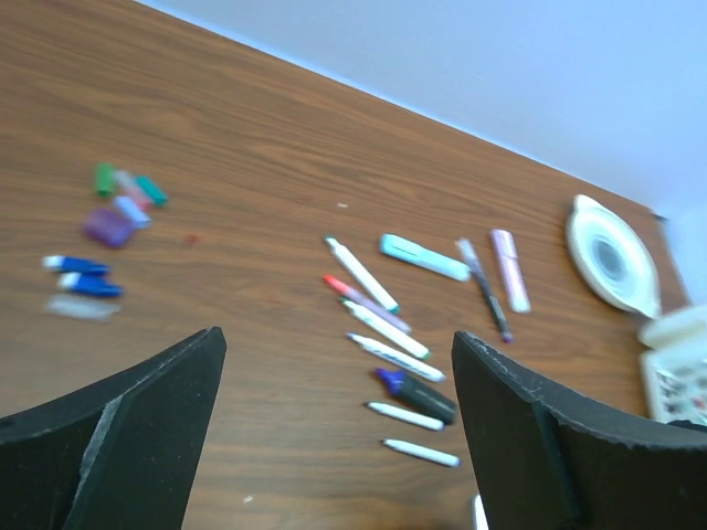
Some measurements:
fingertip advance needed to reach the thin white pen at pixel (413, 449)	6.1 centimetres
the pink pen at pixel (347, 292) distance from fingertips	29.3 centimetres
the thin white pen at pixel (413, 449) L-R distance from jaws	right: 5.9 centimetres
